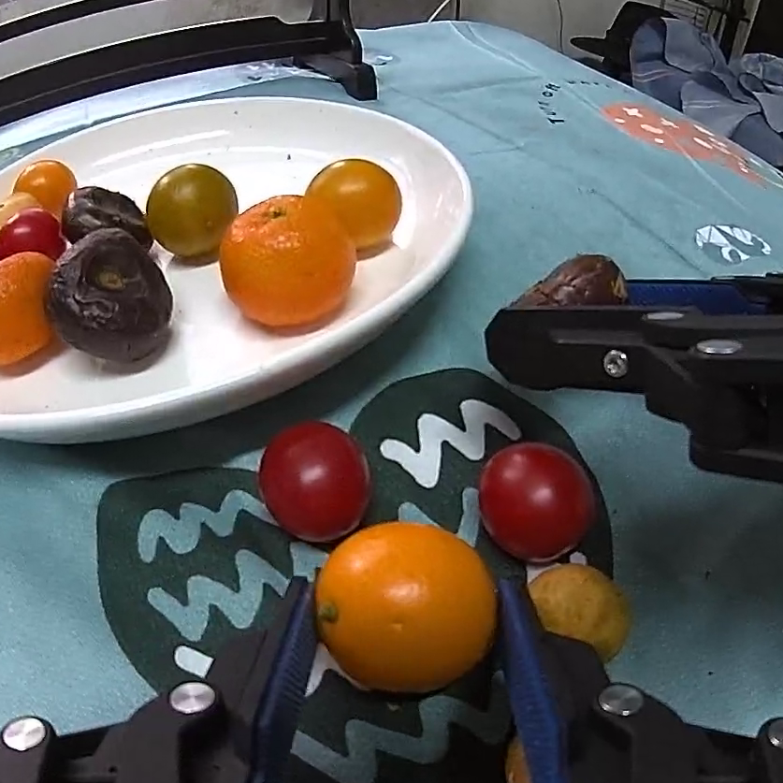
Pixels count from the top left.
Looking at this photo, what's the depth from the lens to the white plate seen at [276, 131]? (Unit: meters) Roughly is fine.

Somewhere near 0.28m.

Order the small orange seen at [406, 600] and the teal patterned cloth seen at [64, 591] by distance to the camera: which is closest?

That's the small orange.

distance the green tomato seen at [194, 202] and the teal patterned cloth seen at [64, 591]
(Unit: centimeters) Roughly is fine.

Close to 15cm.

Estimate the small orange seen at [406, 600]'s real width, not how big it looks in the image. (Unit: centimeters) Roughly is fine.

The small orange seen at [406, 600]: about 4cm.

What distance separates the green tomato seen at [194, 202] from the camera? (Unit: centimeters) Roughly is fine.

The depth is 20cm.

